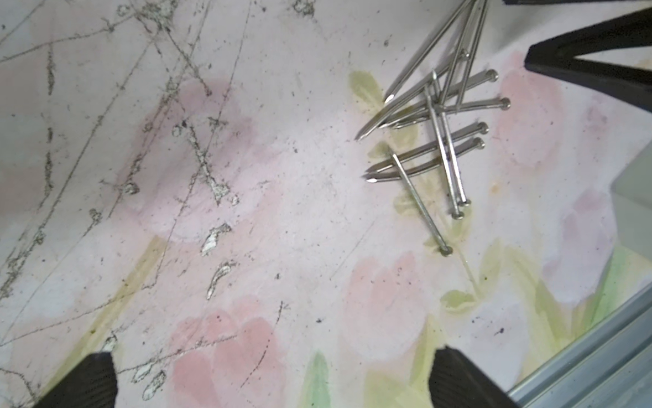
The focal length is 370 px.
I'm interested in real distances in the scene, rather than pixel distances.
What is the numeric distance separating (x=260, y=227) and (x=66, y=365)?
4.08 inches

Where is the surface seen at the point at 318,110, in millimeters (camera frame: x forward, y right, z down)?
(181, -5, -43)

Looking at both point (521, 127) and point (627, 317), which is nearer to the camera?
point (521, 127)

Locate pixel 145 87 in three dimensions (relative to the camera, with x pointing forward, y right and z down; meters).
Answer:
(0.145, -0.077, -0.046)

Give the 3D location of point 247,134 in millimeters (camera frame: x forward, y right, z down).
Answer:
(169, -38, -31)

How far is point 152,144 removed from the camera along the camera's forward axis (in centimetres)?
15.2

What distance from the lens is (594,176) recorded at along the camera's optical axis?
27.5 cm

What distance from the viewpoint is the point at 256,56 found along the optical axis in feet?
0.53

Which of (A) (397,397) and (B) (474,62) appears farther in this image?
(A) (397,397)

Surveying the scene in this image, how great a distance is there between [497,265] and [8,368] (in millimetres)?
266

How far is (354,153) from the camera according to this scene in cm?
19.5

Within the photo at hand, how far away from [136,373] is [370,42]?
188 millimetres

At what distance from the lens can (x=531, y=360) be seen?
0.954ft

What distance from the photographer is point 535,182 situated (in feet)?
0.83

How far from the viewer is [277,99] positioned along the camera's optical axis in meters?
0.17

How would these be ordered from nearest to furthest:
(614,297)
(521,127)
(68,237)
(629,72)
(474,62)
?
(68,237) < (629,72) < (474,62) < (521,127) < (614,297)

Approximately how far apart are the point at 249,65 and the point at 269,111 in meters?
0.02

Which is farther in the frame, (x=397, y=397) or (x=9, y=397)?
(x=397, y=397)

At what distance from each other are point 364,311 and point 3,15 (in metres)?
0.21

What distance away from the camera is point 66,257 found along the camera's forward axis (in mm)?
148

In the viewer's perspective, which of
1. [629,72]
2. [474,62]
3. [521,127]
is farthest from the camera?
[521,127]

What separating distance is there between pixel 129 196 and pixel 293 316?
10.2cm

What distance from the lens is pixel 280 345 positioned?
0.20 m
